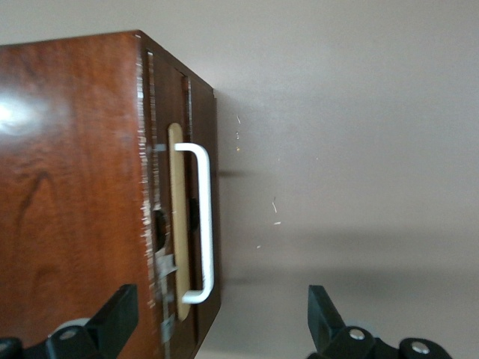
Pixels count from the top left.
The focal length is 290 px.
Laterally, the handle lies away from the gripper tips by 38 millimetres to the left.
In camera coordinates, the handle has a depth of 289 millimetres.
